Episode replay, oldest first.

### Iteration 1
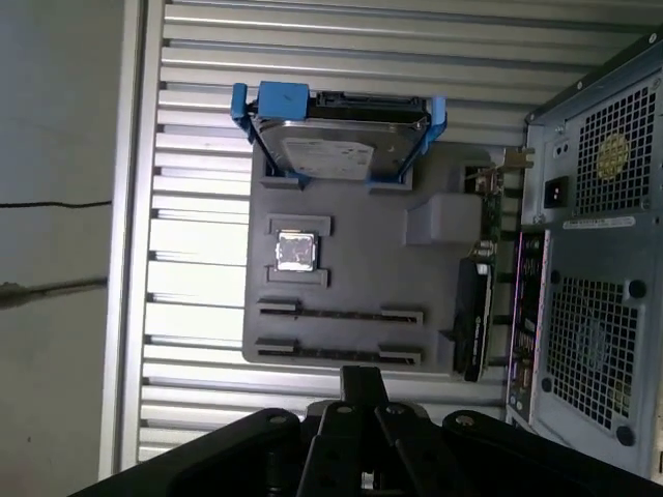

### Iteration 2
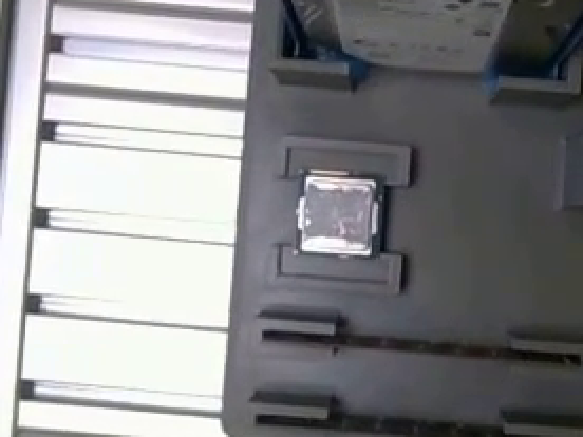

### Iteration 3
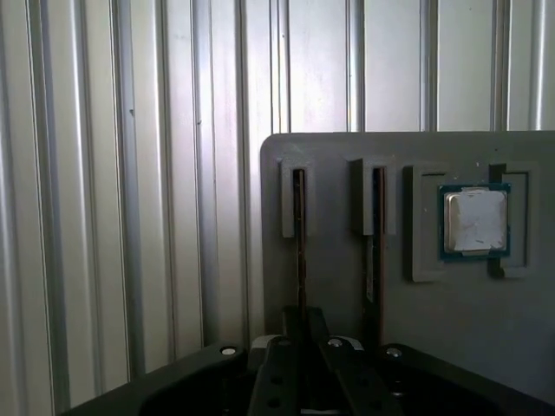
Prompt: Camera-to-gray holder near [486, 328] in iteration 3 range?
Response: Roughly 18.0 cm.

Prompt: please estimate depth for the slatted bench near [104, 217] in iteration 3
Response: Depth: 17.5 cm.

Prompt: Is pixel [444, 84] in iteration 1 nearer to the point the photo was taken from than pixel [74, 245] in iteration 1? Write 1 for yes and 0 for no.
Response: 1

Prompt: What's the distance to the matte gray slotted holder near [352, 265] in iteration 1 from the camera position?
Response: 37.0 cm.

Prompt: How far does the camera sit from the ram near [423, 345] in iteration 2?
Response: Close to 36.2 cm.

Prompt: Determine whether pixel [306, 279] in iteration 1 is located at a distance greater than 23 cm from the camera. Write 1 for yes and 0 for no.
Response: 1

